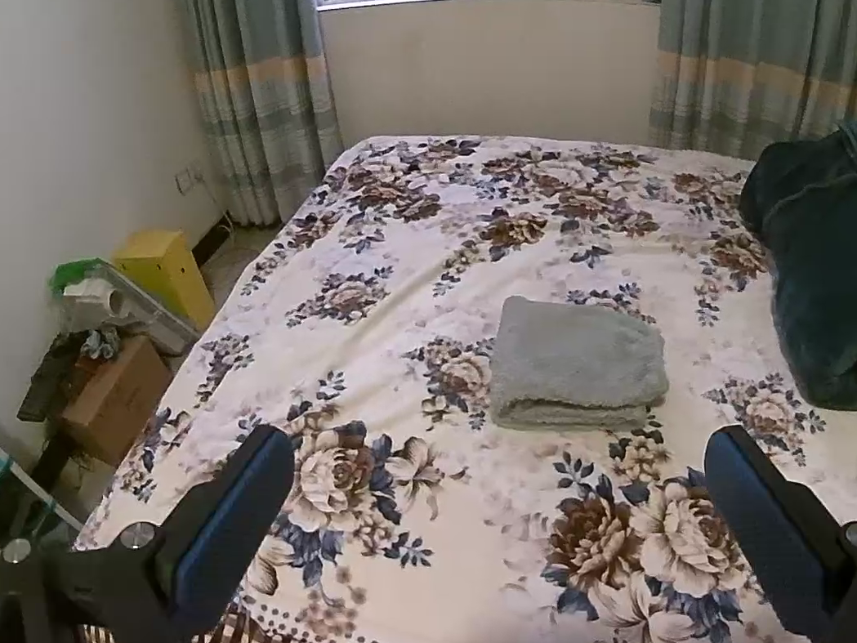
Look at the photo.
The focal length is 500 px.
<question>Would a 40 centimetres slot accommodate the grey-white towel seen at (567, 367) widthwise? (yes/no)</question>
<answer>Yes</answer>
<question>The grey-white towel seen at (567, 367) or the floral blanket seen at (467, 599), farther from camera?</question>
<answer>The grey-white towel</answer>
